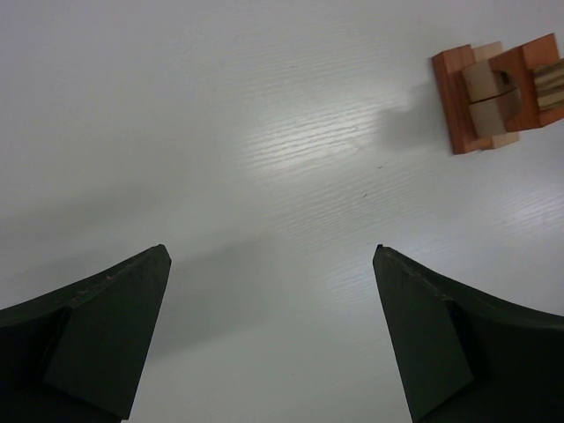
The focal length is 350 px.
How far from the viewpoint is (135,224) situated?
260mm

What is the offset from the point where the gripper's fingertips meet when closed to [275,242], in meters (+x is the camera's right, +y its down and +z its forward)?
(-0.001, 0.007, 0.135)

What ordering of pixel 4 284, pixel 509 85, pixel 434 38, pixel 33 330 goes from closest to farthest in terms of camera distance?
1. pixel 33 330
2. pixel 4 284
3. pixel 509 85
4. pixel 434 38

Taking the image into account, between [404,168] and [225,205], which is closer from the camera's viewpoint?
[225,205]

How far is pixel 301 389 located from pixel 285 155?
203 mm

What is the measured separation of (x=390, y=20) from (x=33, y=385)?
327 millimetres

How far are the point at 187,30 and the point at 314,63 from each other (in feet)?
0.330

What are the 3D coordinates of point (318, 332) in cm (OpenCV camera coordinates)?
(2.9, 10.5, 30.0)

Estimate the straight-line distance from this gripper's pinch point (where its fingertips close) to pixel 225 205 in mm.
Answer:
132

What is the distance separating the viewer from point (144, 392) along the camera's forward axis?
27.2 cm

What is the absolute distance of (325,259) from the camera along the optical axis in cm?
29.5

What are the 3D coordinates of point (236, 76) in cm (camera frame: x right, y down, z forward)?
(-3.8, -10.5, 26.6)

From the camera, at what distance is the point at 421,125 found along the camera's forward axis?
0.996ft

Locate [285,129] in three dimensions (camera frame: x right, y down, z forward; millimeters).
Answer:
(0, -66, 278)

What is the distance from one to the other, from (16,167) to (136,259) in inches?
7.21

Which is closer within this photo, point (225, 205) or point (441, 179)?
point (225, 205)

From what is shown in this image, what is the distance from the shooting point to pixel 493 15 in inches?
12.18

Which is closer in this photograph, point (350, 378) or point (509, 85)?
point (509, 85)

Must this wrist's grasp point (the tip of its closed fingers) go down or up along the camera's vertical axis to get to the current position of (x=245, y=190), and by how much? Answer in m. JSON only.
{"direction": "up", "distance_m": 0.035}

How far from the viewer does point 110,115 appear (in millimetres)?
250

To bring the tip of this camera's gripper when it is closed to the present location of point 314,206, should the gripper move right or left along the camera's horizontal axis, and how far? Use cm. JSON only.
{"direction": "right", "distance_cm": 3.1}

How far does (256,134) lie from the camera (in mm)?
273

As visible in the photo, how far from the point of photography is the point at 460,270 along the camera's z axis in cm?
32.5

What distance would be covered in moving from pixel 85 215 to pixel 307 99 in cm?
19.1

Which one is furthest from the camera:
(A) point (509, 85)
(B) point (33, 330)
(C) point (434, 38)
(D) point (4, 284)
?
(C) point (434, 38)

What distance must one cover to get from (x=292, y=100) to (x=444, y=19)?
6.20 inches

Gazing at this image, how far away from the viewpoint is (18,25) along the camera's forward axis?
0.765ft
